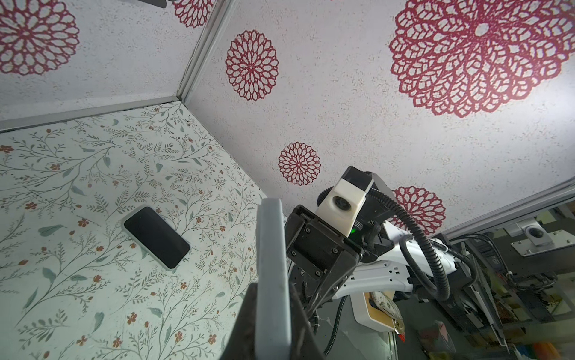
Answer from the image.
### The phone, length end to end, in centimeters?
15.1 cm

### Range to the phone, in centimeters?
47.1 cm

